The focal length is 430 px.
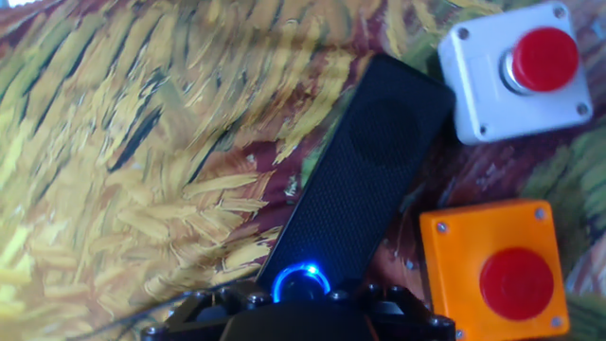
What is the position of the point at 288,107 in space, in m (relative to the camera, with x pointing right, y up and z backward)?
(-0.014, 0.045, -0.327)

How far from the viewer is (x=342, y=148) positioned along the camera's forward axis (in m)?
0.27

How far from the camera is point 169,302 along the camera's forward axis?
329 mm

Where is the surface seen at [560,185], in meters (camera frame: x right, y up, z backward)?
(0.188, -0.013, -0.318)

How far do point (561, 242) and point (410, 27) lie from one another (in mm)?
194

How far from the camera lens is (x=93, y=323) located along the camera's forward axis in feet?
1.09

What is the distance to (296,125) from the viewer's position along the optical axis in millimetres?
327

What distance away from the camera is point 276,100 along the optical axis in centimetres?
32.8

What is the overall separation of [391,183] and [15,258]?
0.29m

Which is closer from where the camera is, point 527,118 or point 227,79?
point 527,118

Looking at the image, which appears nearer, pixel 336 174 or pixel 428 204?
pixel 336 174

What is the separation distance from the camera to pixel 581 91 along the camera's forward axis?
0.25 m

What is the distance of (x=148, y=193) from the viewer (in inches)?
13.00

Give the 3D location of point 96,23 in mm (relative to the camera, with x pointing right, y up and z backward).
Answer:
(-164, 112, -335)

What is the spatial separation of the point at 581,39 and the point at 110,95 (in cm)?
36.0

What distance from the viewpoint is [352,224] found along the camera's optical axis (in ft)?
0.89

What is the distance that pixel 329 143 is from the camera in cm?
27.2

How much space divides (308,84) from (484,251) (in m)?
0.17

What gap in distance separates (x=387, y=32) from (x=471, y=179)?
127mm

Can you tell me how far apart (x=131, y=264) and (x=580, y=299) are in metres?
0.34
